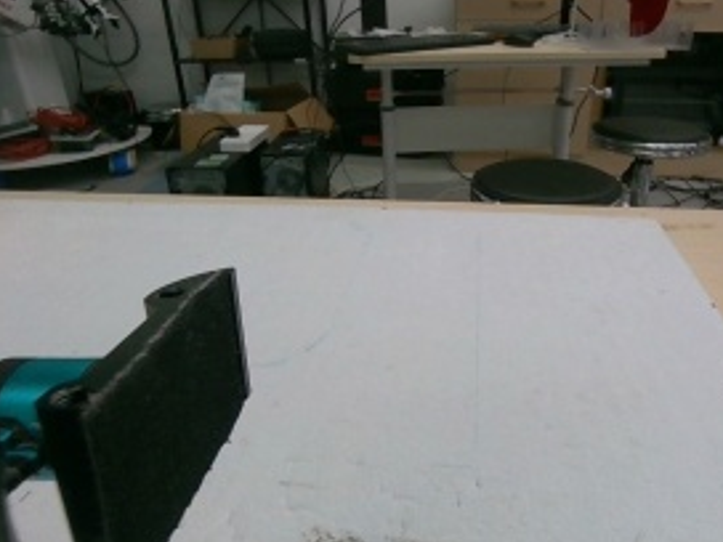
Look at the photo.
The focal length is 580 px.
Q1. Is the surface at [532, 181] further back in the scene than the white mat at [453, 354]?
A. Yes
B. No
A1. A

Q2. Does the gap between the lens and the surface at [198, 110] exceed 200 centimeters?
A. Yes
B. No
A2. A

